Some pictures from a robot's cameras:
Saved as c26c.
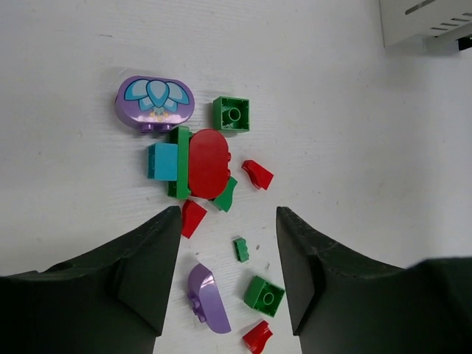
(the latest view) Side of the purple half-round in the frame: left.
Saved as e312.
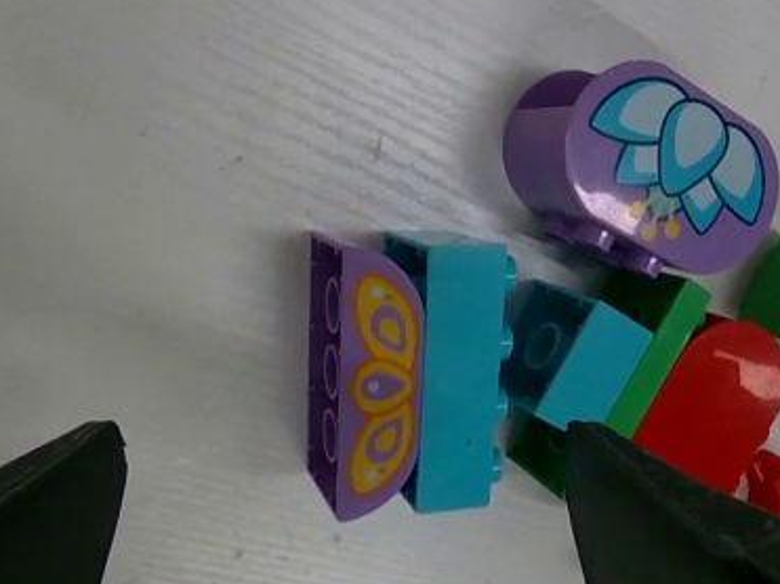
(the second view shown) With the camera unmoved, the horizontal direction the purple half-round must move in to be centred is left.
